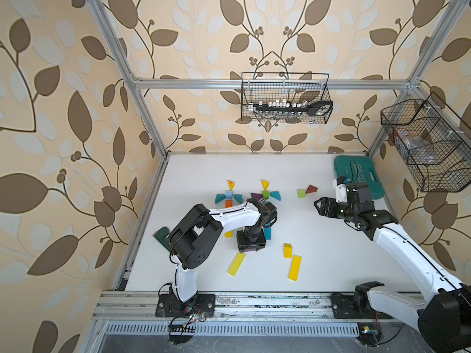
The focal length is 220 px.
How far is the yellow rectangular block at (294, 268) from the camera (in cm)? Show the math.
True span ≈ 9.6 cm
Edge pixels: (291, 280), (297, 255)
Apparent span = sqrt((297 - 291)^2 + (280 - 255)^2) = 26 px
Distance from the camera = focal length * true span / apparent span = 220 * 9.6 / 26 = 81.2 cm
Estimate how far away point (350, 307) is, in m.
0.741
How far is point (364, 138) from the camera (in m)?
1.179
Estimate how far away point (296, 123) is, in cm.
113.2
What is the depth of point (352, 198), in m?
0.646
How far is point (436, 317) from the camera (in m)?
0.406
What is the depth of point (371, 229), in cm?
57.0
